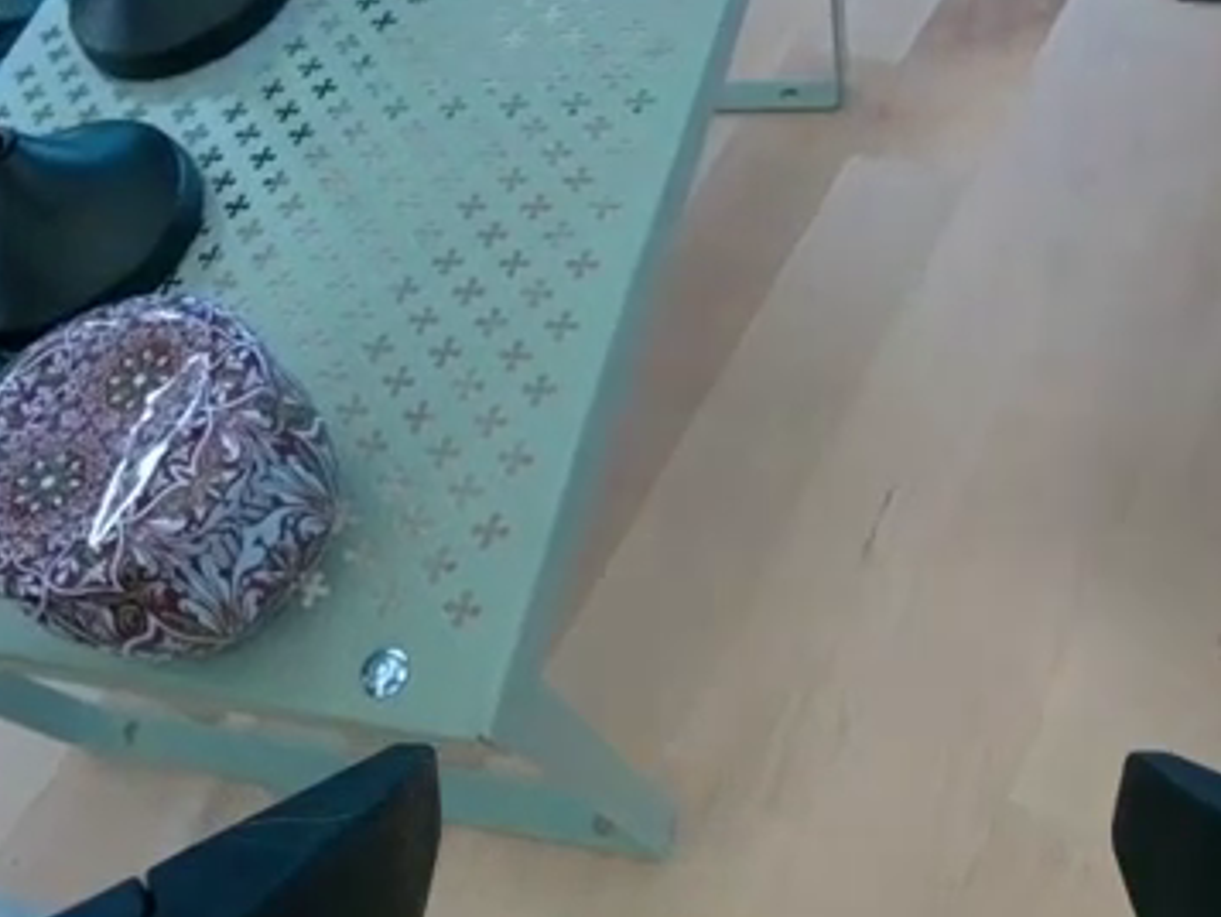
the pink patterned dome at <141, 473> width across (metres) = 0.06
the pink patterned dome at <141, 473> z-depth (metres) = 0.18
